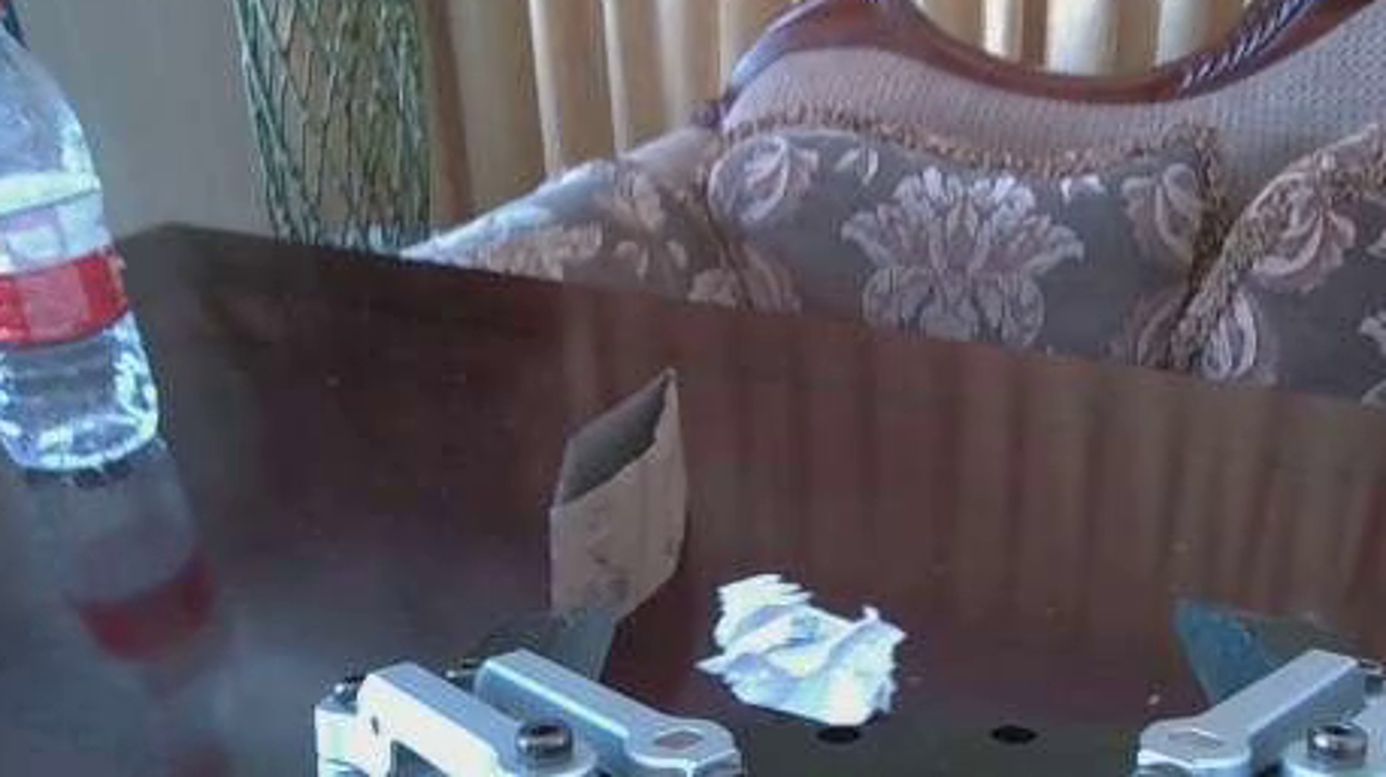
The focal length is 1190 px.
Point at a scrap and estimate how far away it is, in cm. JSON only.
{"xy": [797, 651], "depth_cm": 35.2}
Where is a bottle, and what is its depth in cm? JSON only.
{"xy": [19, 219], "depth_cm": 46.3}
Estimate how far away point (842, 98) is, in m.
1.703
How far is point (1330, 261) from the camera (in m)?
1.340
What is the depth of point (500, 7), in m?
2.654
